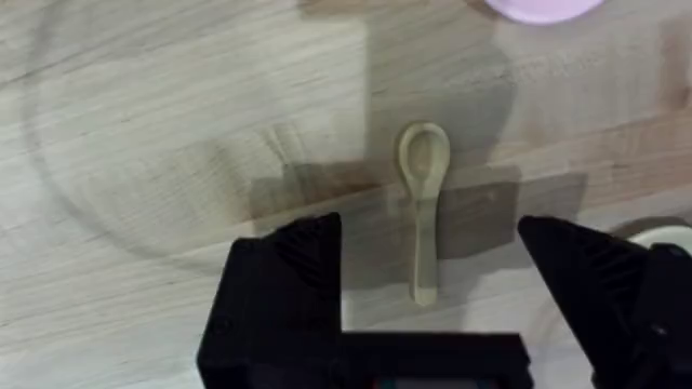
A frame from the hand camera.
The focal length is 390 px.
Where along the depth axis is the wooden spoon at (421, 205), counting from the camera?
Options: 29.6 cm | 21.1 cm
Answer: 21.1 cm
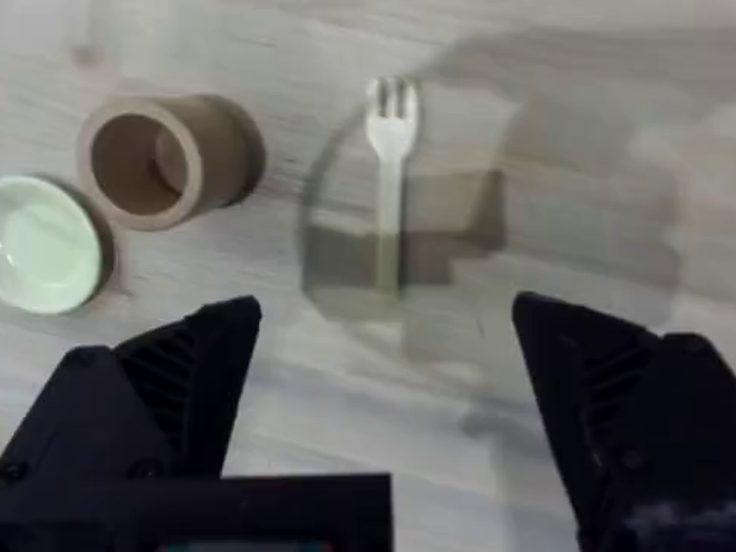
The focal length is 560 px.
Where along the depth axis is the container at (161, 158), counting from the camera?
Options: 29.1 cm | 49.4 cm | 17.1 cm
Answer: 29.1 cm
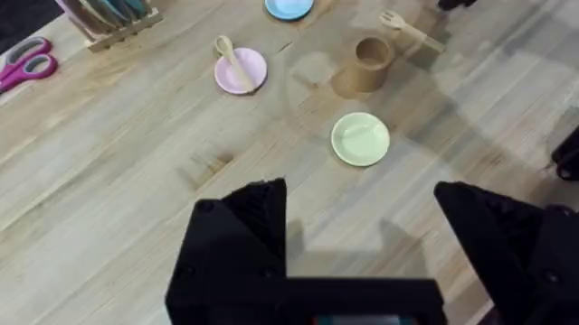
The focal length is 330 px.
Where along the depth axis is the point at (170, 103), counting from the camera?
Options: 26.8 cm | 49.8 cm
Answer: 49.8 cm
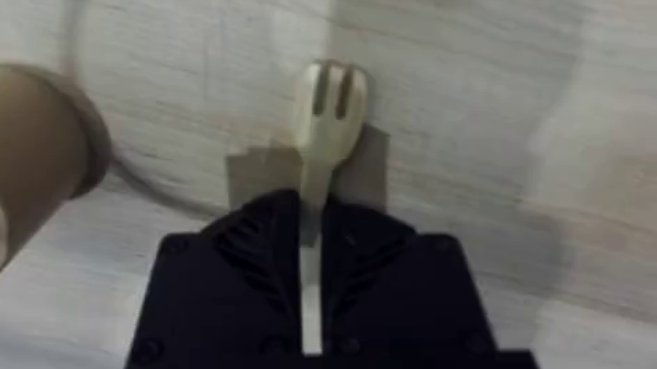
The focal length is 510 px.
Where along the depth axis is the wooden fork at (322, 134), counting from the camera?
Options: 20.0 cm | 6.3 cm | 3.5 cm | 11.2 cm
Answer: 20.0 cm
